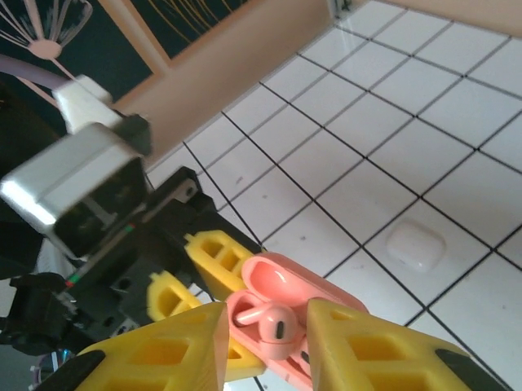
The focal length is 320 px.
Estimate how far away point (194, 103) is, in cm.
69.7
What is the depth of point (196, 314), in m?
0.081
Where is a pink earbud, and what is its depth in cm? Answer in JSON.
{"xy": [276, 319], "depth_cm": 11.9}
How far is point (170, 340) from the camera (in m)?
0.070
